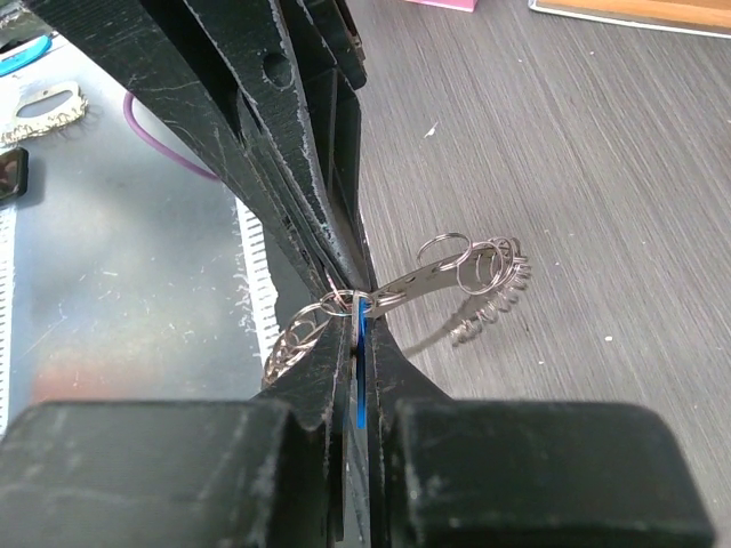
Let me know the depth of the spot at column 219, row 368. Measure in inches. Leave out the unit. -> 18.8
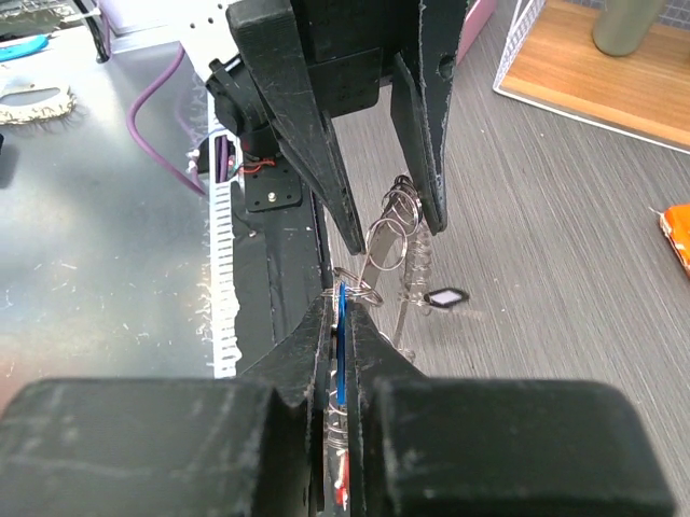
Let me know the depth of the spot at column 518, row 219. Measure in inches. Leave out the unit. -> 19.0
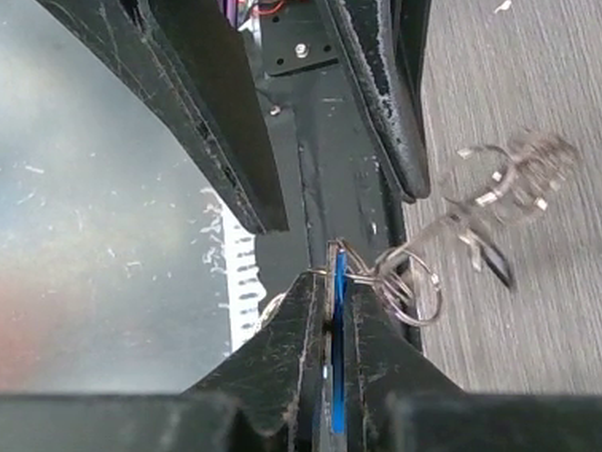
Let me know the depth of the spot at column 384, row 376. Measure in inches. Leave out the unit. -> 3.4
